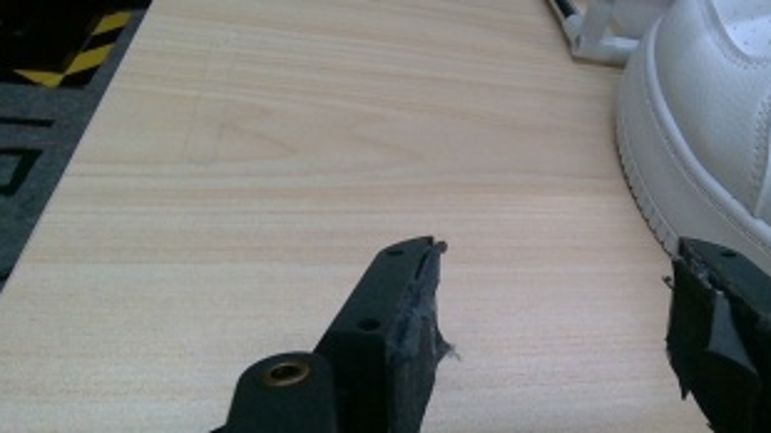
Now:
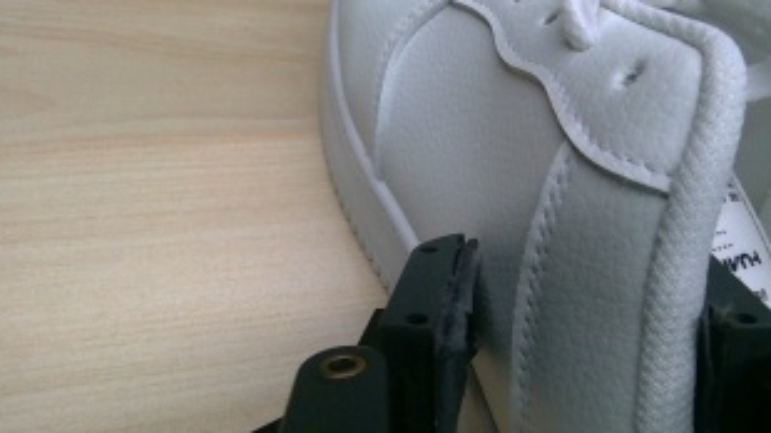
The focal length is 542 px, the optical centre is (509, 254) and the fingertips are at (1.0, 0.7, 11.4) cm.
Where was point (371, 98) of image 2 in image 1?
[751, 149]
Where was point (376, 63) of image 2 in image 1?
[752, 121]
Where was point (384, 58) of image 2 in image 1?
[762, 116]
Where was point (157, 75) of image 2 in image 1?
[491, 140]
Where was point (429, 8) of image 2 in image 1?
out of view
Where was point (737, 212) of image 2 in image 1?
out of view
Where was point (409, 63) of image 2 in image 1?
out of view
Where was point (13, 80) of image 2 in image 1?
[392, 139]
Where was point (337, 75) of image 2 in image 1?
[679, 139]
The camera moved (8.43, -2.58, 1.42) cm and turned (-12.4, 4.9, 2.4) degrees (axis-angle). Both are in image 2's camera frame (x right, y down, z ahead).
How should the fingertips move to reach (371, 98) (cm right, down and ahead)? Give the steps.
Same point in image 1: (751, 149)
Lens distortion: small
Without the rotation = (751, 149) rotated by (12.4, -4.9, -2.4) degrees = (705, 16)
Parallax in x = 705 - 371 = 334 px
Pixels from centre = 705 - 509 = 196 px
Depth = (focal length * move right - pixels from centre * move ahead) / parallax = (542 * 8.43 - 196 * 1.42) / 334 = (4569.06 - 278.32) / 334 = 4290.74 / 334 = 12.8 cm
Right of the camera = (x - centre x) * depth / focal length = (371 - 509) * 12.8 / 542 = -3.3 cm
Down from the camera = (y - centre y) * depth / focal length = (98 - 254) * 12.8 / 542 = -3.7 cm
From the fingertips = (right, down, depth) - fingertips = (-3.3, -3.7, 12.8) - (1.0, 0.7, 11.4) = (-4.3, -4.4, 1.4) cm
Is that point where the fingertips would close? no
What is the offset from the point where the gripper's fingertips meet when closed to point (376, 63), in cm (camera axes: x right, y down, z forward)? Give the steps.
Same point in image 1: (752, 121)
Lens distortion: small
Without the rotation = (752, 121) rotated by (12.4, -4.9, -2.4) degrees = (707, -15)
Parallax in x = 707 - 376 = 331 px
Pixels from centre = 707 - 509 = 198 px
Depth = (focal length * move right - pixels from centre * move ahead) / parallax = (542 * 8.43 - 198 * 1.42) / 331 = (4569.06 - 281.16) / 331 = 4287.9 / 331 = 13.0 cm
Right of the camera = (x - centre x) * depth / focal length = (376 - 509) * 13.0 / 542 = -3.2 cm
Down from the camera = (y - centre y) * depth / focal length = (63 - 254) * 13.0 / 542 = -4.6 cm
From the fingertips = (right, down, depth) - fingertips = (-3.2, -4.6, 13.0) - (1.0, 0.7, 11.4) = (-4.2, -5.3, 1.6) cm
Is that point where the fingertips would close? no
